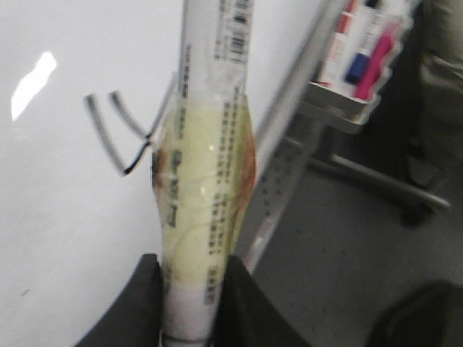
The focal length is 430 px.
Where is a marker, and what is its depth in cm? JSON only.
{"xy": [203, 169], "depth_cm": 9.7}
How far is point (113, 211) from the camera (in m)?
0.24
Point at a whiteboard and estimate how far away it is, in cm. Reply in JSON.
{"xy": [31, 234], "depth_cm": 21.4}
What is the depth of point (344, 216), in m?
1.12
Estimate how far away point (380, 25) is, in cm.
50.7
